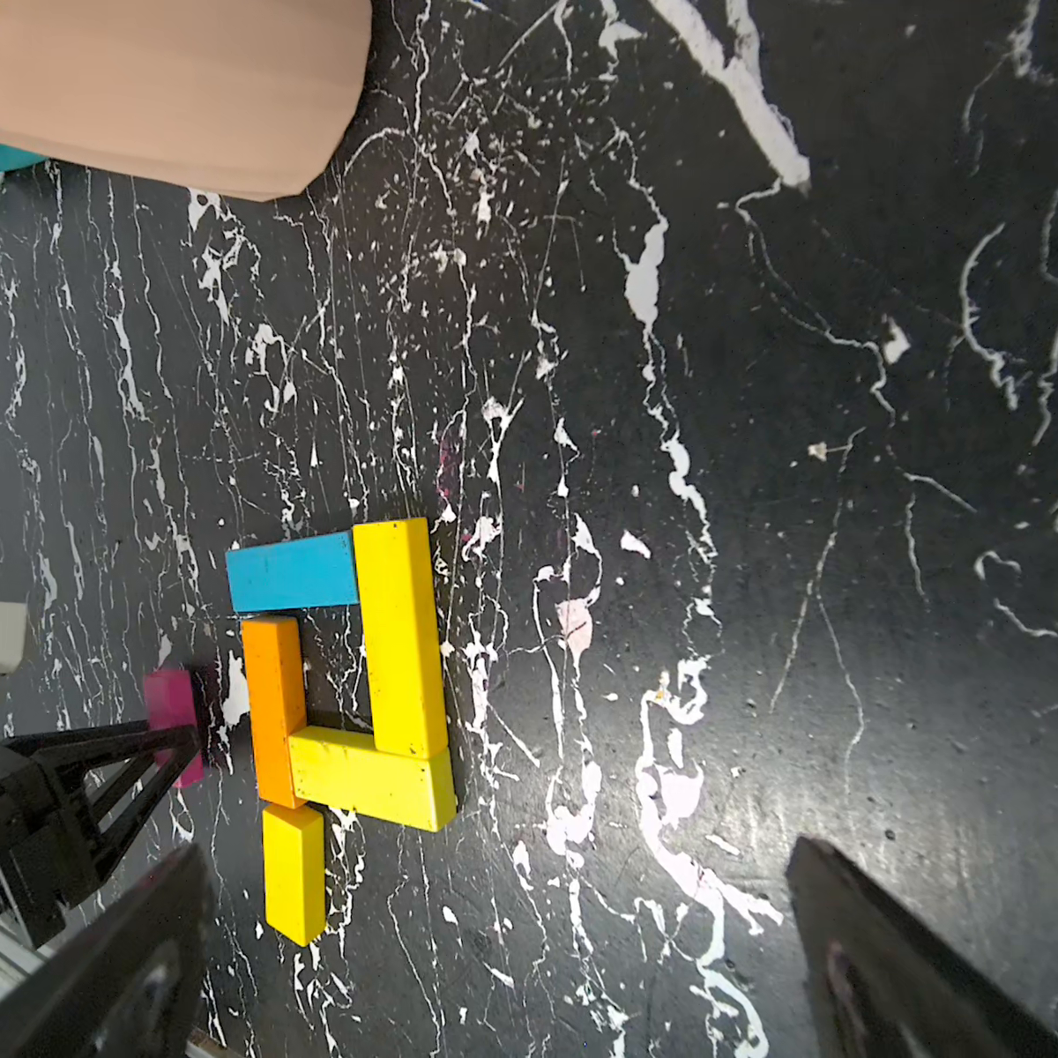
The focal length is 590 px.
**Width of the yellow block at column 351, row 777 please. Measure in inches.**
1.2 in

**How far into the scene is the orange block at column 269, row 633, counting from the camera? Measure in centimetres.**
28.6 cm

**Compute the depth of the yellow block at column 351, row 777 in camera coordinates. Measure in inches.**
10.4 in

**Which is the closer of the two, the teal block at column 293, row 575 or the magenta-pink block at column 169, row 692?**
the teal block

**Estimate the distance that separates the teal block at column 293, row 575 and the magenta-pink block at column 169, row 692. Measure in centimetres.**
13.1 cm

